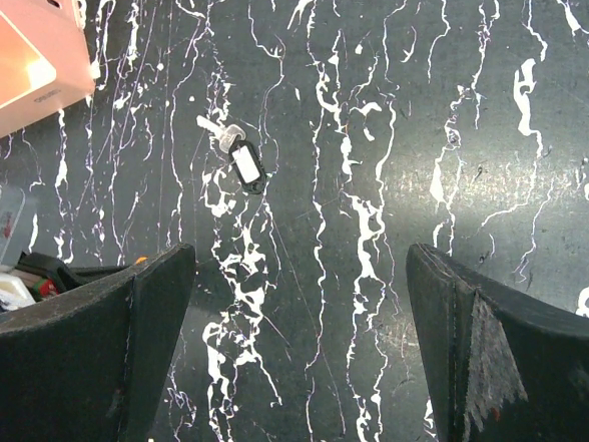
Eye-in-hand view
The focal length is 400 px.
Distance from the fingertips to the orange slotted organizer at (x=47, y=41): 35 centimetres.
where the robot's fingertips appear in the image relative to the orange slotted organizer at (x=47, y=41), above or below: Below.
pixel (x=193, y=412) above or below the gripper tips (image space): Below.
